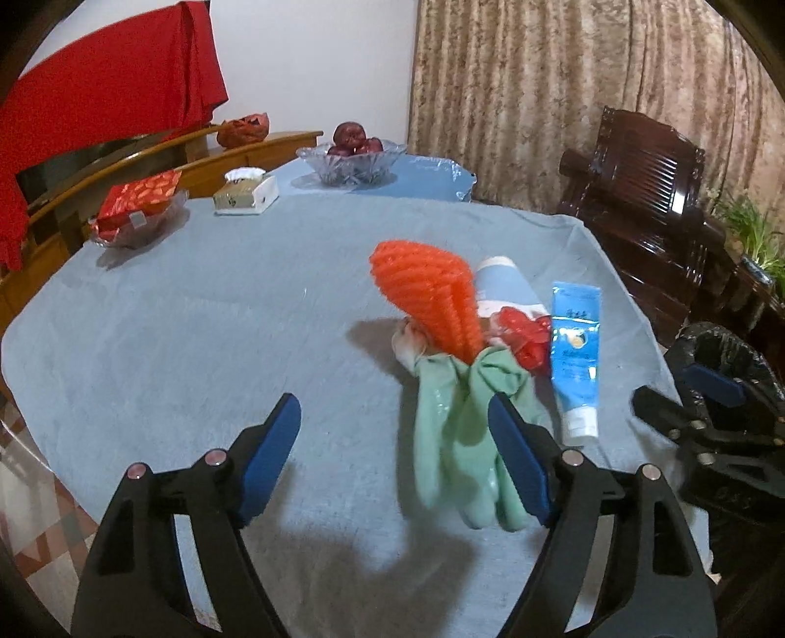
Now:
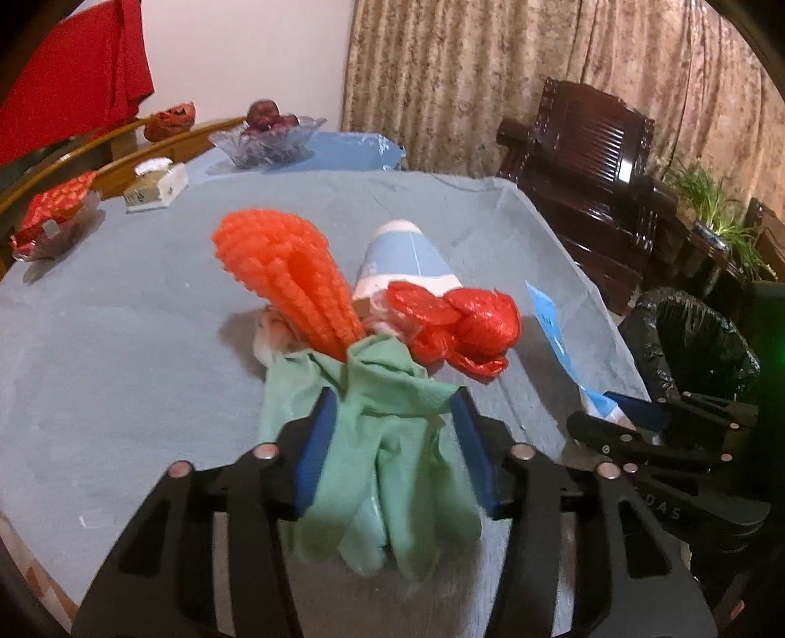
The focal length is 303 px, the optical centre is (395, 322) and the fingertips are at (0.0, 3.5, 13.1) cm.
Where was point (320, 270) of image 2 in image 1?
[469, 295]
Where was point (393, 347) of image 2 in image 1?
[507, 356]
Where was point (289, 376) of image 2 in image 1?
[434, 373]
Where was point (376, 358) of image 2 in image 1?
[495, 363]
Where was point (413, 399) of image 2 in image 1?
[522, 395]
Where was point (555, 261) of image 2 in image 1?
[615, 296]
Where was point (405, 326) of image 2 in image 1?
[512, 340]
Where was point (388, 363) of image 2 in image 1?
[504, 367]
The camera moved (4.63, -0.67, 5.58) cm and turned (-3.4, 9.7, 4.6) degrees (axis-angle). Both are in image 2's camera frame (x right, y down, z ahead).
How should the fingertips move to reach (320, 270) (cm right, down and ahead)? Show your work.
In image 1: (469, 295)
Lens distortion: small
Corrected for the turn = (469, 295) rotated by (3.4, -9.7, -4.6) degrees = (414, 274)
Disparity in x = 414 − 320 = 94 px
Pixels from centre = 414 − 395 = 19 px
Depth = (focal length × move right − pixels from centre × move ahead) ÷ disparity = (303 × 4.63 − 19 × 5.58) ÷ 94 = (1402.89 − 106.02) ÷ 94 = 1296.87 ÷ 94 = 13.8 cm
Right of the camera = (x − centre x) × depth ÷ focal length = (320 − 395) × 13.8 ÷ 303 = -3.4 cm
Down from the camera = (y − centre y) × depth ÷ focal length = (270 − 322) × 13.8 ÷ 303 = -2.4 cm
From the fingertips = (right, down, depth) − fingertips = (-3.4, -2.4, 13.8) − (0.0, 3.5, 13.1) = (-3.4, -5.9, 0.7) cm
Between the fingers? no
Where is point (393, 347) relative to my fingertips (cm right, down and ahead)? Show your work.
In image 1: (507, 356)
Lens distortion: too large to triangulate
Estimated depth ≈ 16.0 cm
Right of the camera = (x − centre x) × depth ÷ focal length = (393 − 395) × 16.0 ÷ 303 = -0.1 cm
Down from the camera = (y − centre y) × depth ÷ focal length = (347 − 322) × 16.0 ÷ 303 = 1.3 cm
From the fingertips = (right, down, depth) − fingertips = (-0.1, 1.3, 16.0) − (0.0, 3.5, 13.1) = (-0.1, -2.2, 2.9) cm
Between the fingers? no
